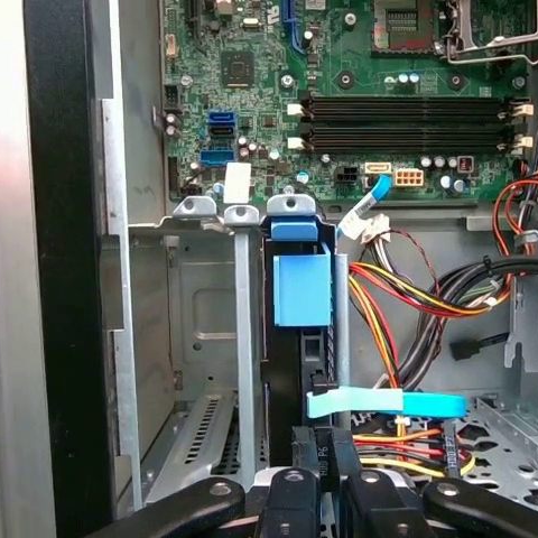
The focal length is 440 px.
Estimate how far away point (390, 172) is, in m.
0.29
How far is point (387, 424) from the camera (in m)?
0.28
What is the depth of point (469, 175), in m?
0.30
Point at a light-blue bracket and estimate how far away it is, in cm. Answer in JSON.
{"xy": [345, 398], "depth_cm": 15.6}
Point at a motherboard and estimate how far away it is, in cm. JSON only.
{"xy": [330, 94], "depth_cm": 29.3}
